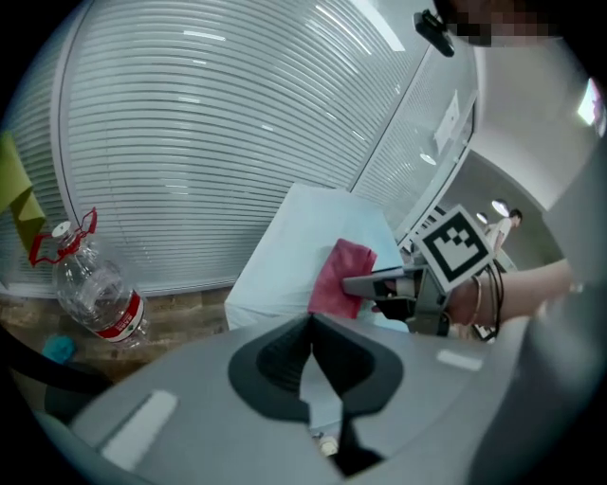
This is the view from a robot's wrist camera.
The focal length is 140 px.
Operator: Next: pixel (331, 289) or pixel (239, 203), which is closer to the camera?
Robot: pixel (331, 289)
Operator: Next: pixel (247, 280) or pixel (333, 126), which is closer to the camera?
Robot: pixel (247, 280)
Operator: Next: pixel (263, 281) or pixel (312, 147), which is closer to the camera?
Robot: pixel (263, 281)
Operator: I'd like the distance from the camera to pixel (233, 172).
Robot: Around 40.2 cm.
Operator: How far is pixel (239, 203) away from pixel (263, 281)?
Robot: About 35.9 cm apart.
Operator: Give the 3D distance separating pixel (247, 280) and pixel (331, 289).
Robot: roughly 14.5 cm
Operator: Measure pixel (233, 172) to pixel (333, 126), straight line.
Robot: That's roughly 39.0 cm.
